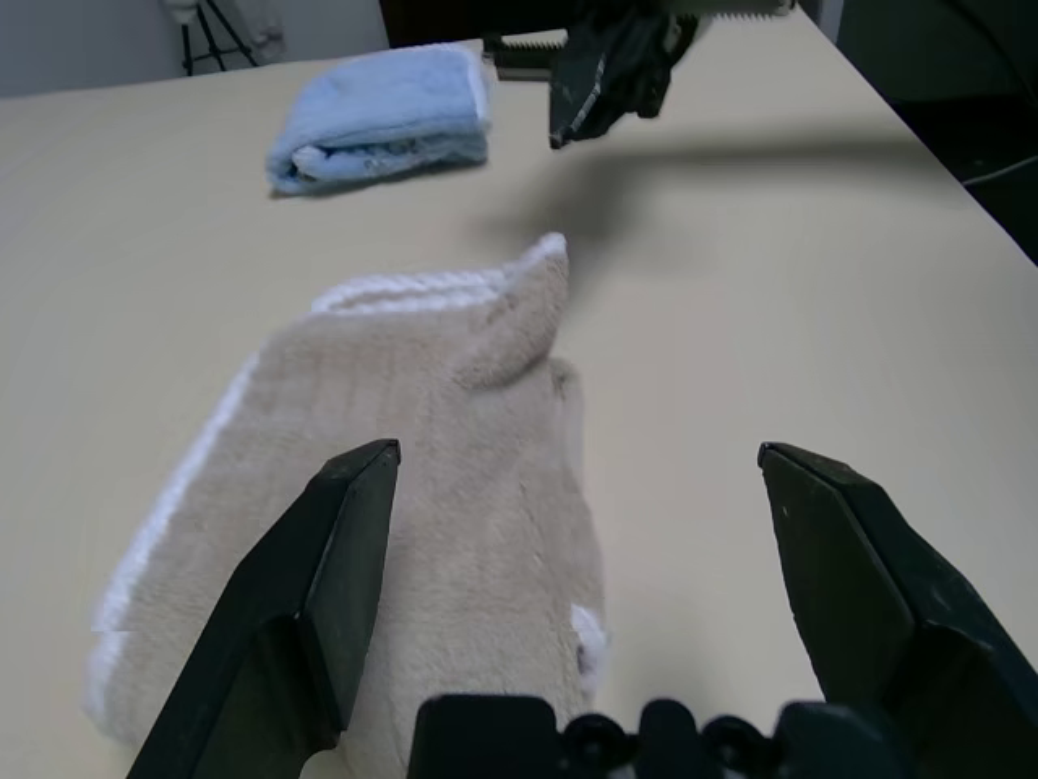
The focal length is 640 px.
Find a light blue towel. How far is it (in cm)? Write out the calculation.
Location: (394, 112)
Edge pixels: (281, 134), (486, 97)
Size in pixels = sqrt((486 - 281)**2 + (134 - 97)**2) = 208 px
True size ~ 13.2 cm
Distance = focal length * true size / size in pixels = 640 * 13.2 / 208 = 40.6 cm
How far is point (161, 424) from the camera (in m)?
0.277
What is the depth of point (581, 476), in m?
0.229
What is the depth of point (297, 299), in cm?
33.2
